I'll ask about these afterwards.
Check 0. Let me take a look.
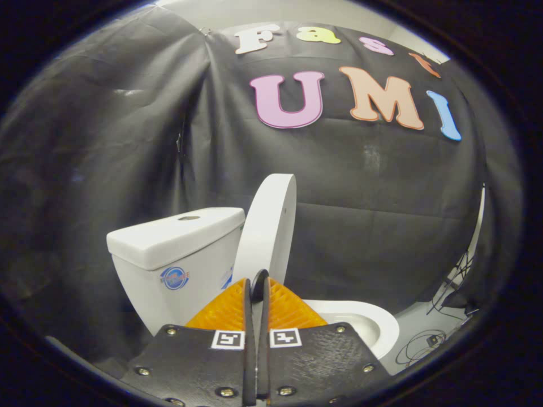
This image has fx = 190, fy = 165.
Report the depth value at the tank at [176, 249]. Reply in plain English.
Roughly 21.3 centimetres from the viewpoint.

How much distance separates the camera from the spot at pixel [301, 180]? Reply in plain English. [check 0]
I'd estimate 70.1 centimetres.

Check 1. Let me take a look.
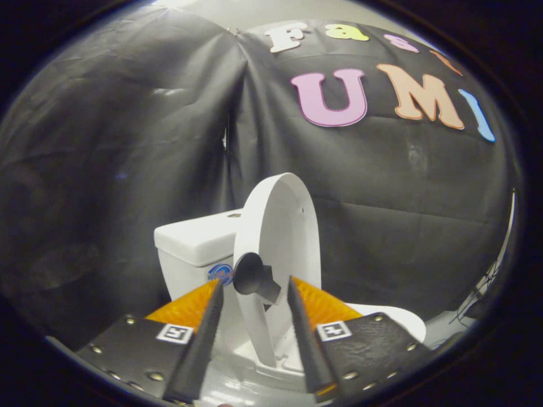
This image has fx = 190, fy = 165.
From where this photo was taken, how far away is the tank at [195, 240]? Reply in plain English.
The tank at [195, 240] sits about 20.0 centimetres away.

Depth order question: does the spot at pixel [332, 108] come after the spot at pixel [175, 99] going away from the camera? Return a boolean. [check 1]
true

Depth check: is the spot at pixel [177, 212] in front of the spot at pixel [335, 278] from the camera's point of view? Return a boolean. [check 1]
true

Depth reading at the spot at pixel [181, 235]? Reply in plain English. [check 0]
I'd estimate 22.6 centimetres.

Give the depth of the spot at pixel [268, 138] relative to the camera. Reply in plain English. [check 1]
75.1 centimetres.

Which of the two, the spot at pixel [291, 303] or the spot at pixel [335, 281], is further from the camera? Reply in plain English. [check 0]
I think the spot at pixel [335, 281].

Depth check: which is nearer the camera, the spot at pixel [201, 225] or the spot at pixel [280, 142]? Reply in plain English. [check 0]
The spot at pixel [201, 225] is in front.

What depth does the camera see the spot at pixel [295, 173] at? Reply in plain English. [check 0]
Somewhere near 70.6 centimetres.

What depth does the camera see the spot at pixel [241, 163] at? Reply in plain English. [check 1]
Estimated at 70.8 centimetres.

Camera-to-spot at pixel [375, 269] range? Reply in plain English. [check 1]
It's 60.2 centimetres away.

